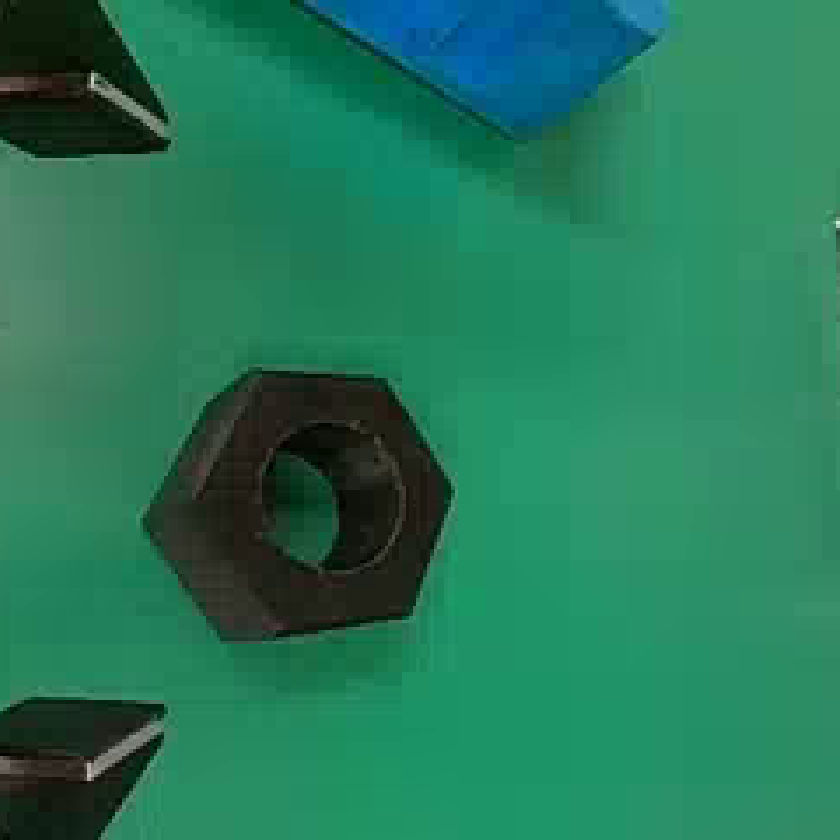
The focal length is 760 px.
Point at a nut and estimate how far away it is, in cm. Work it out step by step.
Position in the image: (334, 421)
Endpoints: (152, 505), (446, 505)
Size in the image = 446 - 152 = 294 px
Real size ≈ 9.6 cm
Depth = focal length × real size / size in the image = 760 × 9.6 / 294 = 24.8 cm
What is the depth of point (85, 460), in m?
0.245
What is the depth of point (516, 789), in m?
0.326
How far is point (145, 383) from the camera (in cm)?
26.2
